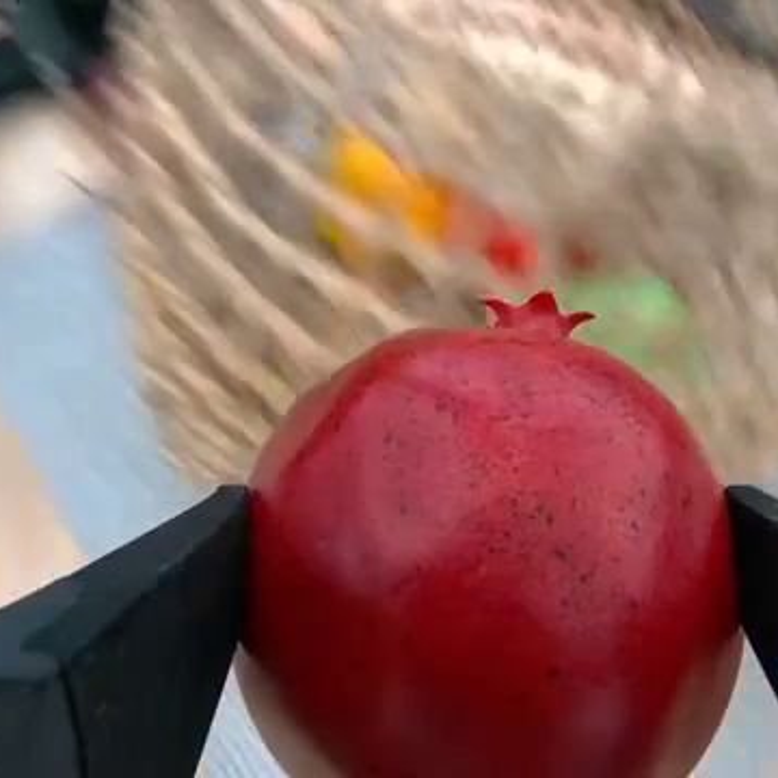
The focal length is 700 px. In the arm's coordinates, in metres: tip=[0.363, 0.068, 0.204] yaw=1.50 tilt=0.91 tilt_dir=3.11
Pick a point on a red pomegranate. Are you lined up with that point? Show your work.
Red pomegranate: pixel (491, 550)
Spot straight below the gripper: (497, 513)
Error right in the image ~ -0.002 m
Error up in the image ~ -0.014 m
Image right, in the arm's axes = (cos(yaw), sin(yaw)) = (cos(1.50), sin(1.50)) = (0.071, 0.997)
Image up, in the arm's axes = (-sin(yaw), cos(yaw)) = (-0.997, 0.071)
Move = error right * image right + error up * image up = -0.002 * (0.071, 0.997) + (-0.014) * (-0.997, 0.071) = (0.014, -0.003) m
Target = tip + move = (0.363, 0.068) + (0.014, -0.003) = (0.377, 0.065) m
Length of the move = sqrt(0.014**2 + (-0.003)**2) = 0.014 m
Lined up (within 0.02 m)? 0.014 < 0.02, so yes
